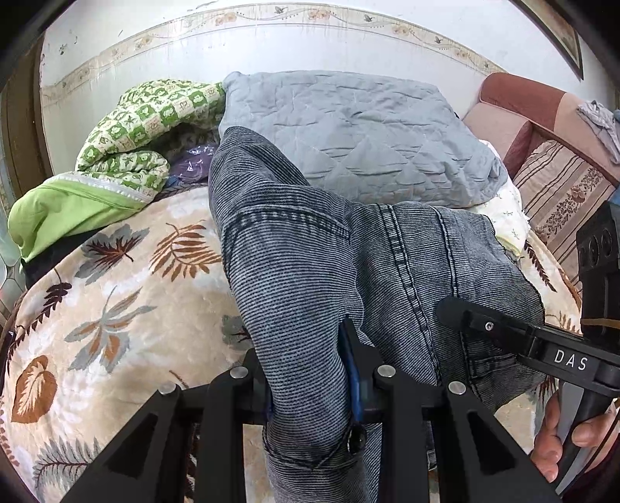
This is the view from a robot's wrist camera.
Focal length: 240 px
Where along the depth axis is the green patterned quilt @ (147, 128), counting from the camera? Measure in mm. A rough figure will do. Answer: 345 millimeters
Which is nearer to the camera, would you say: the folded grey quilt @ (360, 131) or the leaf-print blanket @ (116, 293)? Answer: The leaf-print blanket
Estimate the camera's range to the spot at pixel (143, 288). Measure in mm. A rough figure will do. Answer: 278 millimeters
